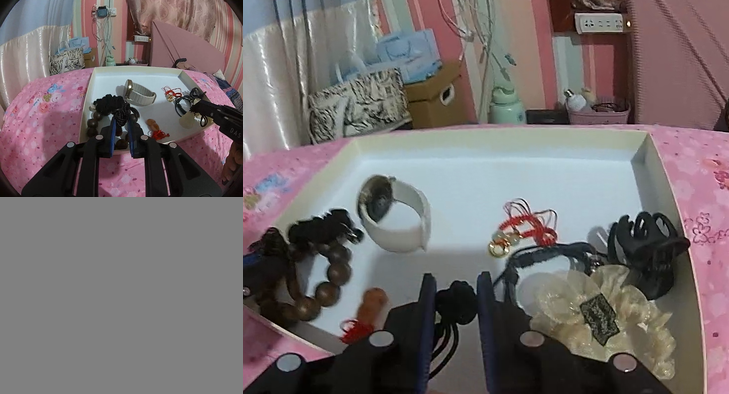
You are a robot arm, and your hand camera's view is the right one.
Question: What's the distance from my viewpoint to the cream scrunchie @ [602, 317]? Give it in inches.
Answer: 5.5 inches.

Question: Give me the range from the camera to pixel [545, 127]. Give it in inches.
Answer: 11.2 inches.

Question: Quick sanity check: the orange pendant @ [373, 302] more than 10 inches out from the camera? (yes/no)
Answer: No.

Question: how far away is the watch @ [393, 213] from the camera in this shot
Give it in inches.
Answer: 10.6 inches.

